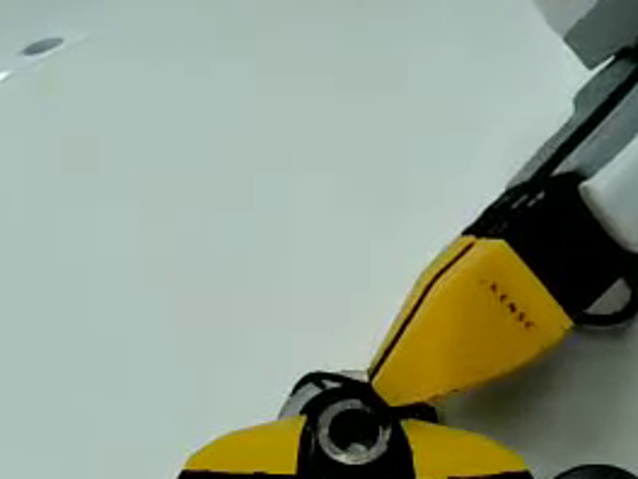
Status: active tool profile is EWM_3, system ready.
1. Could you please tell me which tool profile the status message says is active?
EWM_3
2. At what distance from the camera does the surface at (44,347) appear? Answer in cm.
16.8 cm, roughly.
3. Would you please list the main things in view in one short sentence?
I can see a pale, smooth surface, yellow and black gripper parts, a metallic ring, and some grey and white parts at the right.
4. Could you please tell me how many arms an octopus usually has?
Eight arms
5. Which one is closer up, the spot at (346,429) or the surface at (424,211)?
The spot at (346,429) is nearer.
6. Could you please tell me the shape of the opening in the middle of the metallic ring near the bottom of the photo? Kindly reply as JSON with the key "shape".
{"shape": "round"}
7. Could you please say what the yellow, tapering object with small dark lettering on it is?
It appears to be a yellow finger of the robot's gripper.
